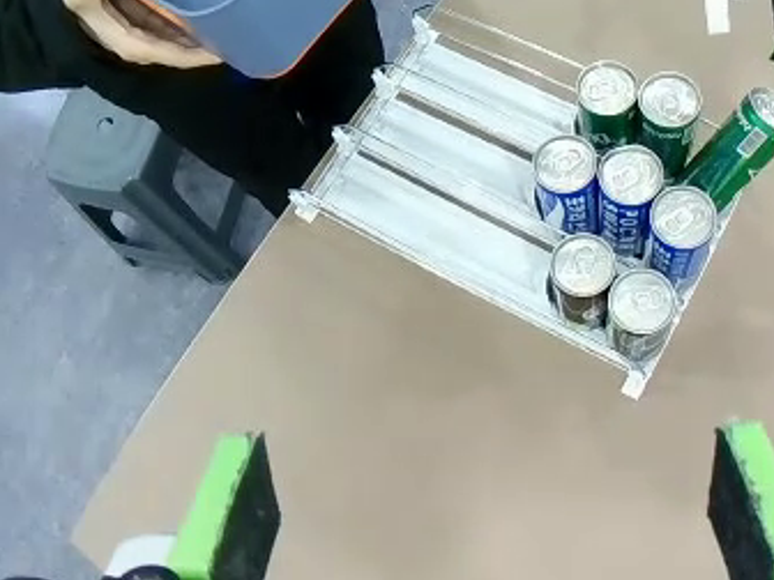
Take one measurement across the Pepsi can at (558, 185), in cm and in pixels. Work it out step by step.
Actual size ≈ 4.7 cm
Opposite edges: (536, 187), (596, 184)
Apparent size = sqrt((596 - 536)^2 + (187 - 184)^2) = 60 px
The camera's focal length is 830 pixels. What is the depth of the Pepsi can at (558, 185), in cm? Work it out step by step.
Depth = focal length * actual size / apparent size = 830 * 4.7 / 60 = 65.0 cm
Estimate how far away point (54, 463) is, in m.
1.626
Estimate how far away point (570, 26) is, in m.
0.862
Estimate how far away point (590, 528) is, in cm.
67.0
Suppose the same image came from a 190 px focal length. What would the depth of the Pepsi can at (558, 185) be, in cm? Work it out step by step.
Depth = focal length * actual size / apparent size = 190 * 4.7 / 60 = 14.9 cm
